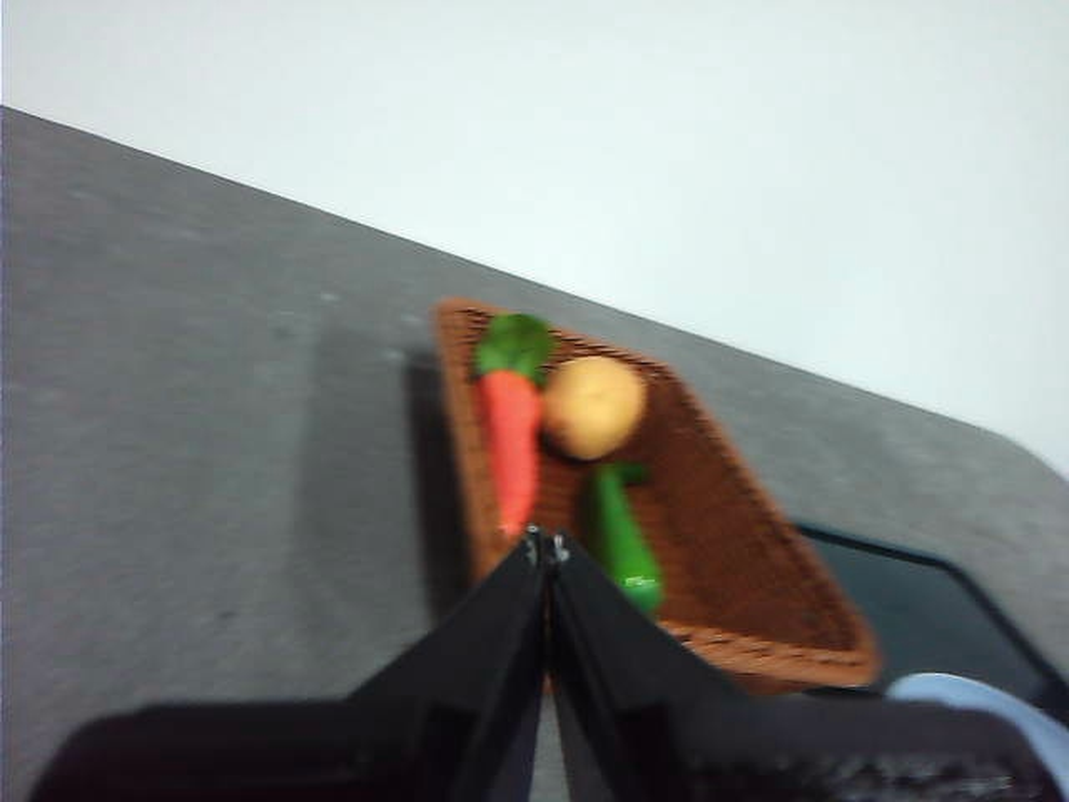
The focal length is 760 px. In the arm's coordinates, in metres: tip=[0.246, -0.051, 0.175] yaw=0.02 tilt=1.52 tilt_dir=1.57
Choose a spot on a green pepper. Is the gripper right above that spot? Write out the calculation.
Green pepper: at (622, 535)
Where the gripper would land: below the image
Error right in the image ≈ 0.087 m
Error up in the image ≈ 0.210 m
Image right, in the arm's axes = (cos(yaw), sin(yaw)) = (cos(0.02), sin(0.02)) = (1.000, 0.020)
Image up, in the arm's axes = (-sin(yaw), cos(yaw)) = (-0.020, 1.000)
Move = error right * image right + error up * image up = 0.087 * (1.000, 0.020) + 0.210 * (-0.020, 1.000) = (0.083, 0.212) m
New position = tip + move = (0.246, -0.051) + (0.083, 0.212) = (0.329, 0.161) m
Distance to move = sqrt(0.083^2 + 0.212^2) = 0.228 m
Lined up (within 0.02 m)? 0.228 >= 0.02, so no
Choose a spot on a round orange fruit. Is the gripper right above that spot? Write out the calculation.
Round orange fruit: at (593, 406)
Where the gripper would land: below the image
Error right in the image ≈ 0.067 m
Error up in the image ≈ 0.309 m
Image right, in the arm's axes = (cos(yaw), sin(yaw)) = (cos(0.02), sin(0.02)) = (1.000, 0.020)
Image up, in the arm's axes = (-sin(yaw), cos(yaw)) = (-0.020, 1.000)
Move = error right * image right + error up * image up = 0.067 * (1.000, 0.020) + 0.309 * (-0.020, 1.000) = (0.061, 0.310) m
New position = tip + move = (0.246, -0.051) + (0.061, 0.310) = (0.307, 0.259) m
Distance to move = sqrt(0.061^2 + 0.310^2) = 0.316 m
Lined up (within 0.02 m)? 0.316 >= 0.02, so no
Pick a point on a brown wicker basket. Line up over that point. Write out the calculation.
Brown wicker basket: at (735, 642)
Where the gripper would land: below the image
Error right in the image ≈ 0.124 m
Error up in the image ≈ 0.134 m
Image right, in the arm's axes = (cos(yaw), sin(yaw)) = (cos(0.02), sin(0.02)) = (1.000, 0.020)
Image up, in the arm's axes = (-sin(yaw), cos(yaw)) = (-0.020, 1.000)
Move = error right * image right + error up * image up = 0.124 * (1.000, 0.020) + 0.134 * (-0.020, 1.000) = (0.121, 0.136) m
New position = tip + move = (0.246, -0.051) + (0.121, 0.136) = (0.367, 0.085) m
Distance to move = sqrt(0.121^2 + 0.136^2) = 0.182 m
Lined up already (within 0.02 m)? 0.182 >= 0.02, so no
